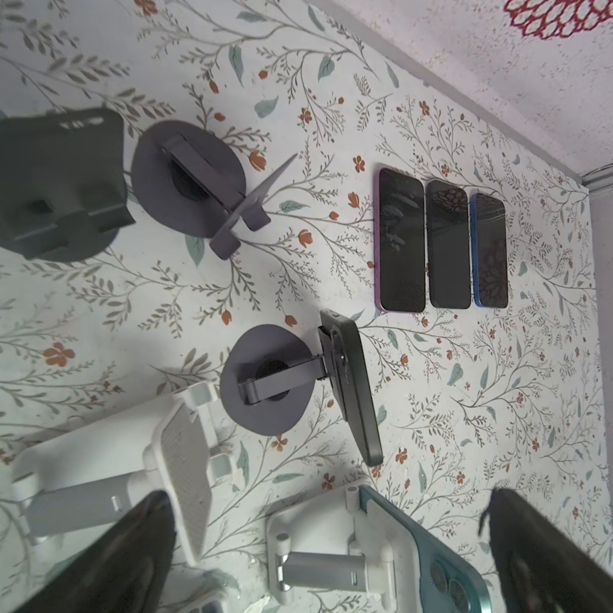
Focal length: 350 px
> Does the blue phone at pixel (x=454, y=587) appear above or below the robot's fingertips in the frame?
below
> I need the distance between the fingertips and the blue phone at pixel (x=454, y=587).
roughly 15.8 cm
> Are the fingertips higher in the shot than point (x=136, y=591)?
yes
